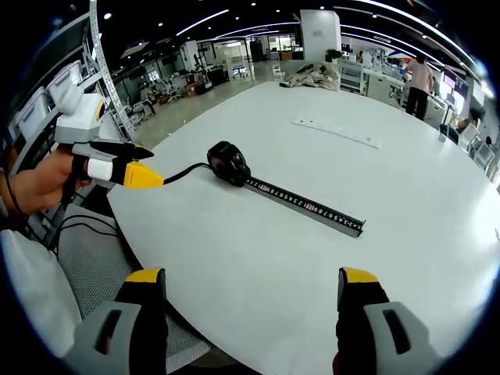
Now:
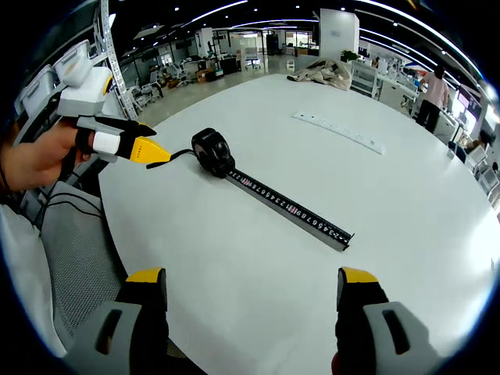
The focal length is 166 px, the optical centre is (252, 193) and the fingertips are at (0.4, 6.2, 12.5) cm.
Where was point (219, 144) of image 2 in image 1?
[236, 156]
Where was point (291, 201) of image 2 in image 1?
[308, 200]
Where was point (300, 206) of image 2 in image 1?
[316, 203]
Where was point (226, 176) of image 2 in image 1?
[244, 184]
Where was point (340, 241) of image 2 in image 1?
[354, 229]
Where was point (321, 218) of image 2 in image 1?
[335, 211]
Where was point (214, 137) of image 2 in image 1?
[231, 150]
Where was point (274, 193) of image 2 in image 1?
[291, 194]
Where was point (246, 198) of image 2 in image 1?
[266, 202]
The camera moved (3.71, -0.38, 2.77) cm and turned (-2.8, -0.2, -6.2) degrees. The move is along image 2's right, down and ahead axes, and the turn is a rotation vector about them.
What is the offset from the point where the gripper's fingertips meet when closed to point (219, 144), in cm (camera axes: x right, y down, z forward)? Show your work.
In image 1: (236, 156)
Lens distortion: too large to triangulate
Depth by eye ≈ 28.0 cm
Right of the camera ≈ -6.0 cm
Down from the camera ≈ -8.5 cm
Offset = (right, down, depth) - fingertips = (-6.0, -8.5, 28.0) - (0.4, 6.2, 12.5) = (-6.4, -14.7, 15.5) cm
Would the fingertips close on that exact spot? no
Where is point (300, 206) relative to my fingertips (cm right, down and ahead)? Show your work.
In image 1: (316, 203)
Lens distortion: too large to triangulate
Depth by eye ≈ 25.0 cm
Right of the camera ≈ 7.4 cm
Down from the camera ≈ 2.1 cm
Offset = (right, down, depth) - fingertips = (7.4, 2.1, 25.0) - (0.4, 6.2, 12.5) = (7.0, -4.1, 12.5) cm
Would the fingertips close on that exact spot? no
